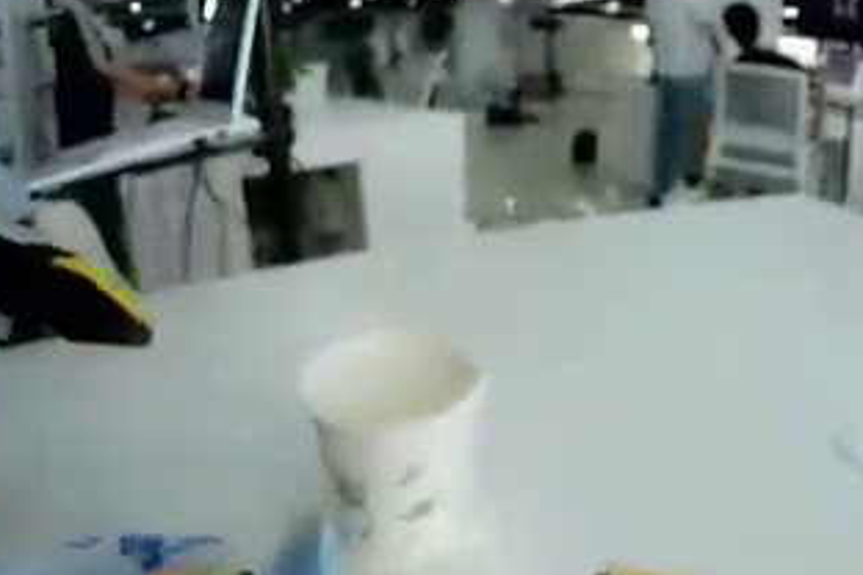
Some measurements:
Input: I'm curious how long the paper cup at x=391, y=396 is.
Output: ~4 in
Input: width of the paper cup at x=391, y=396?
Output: ~2 in
